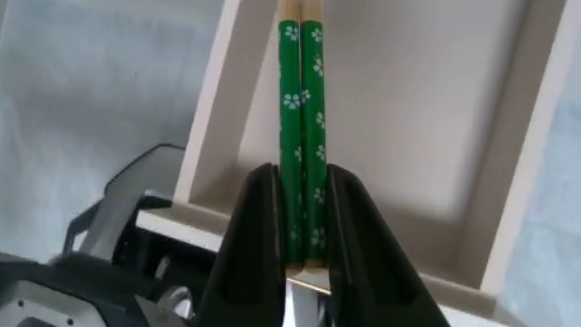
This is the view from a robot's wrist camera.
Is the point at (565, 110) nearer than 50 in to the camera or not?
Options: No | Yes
Yes
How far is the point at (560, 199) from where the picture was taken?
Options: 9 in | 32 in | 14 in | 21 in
32 in
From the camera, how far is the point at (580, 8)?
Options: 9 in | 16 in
16 in
